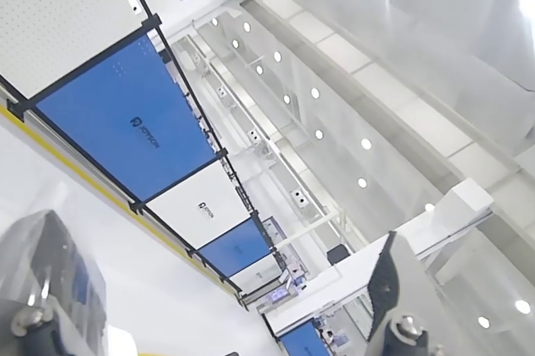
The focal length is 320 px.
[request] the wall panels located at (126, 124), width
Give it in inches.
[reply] 37.2 in
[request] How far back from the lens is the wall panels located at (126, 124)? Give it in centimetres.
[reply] 257.2 cm
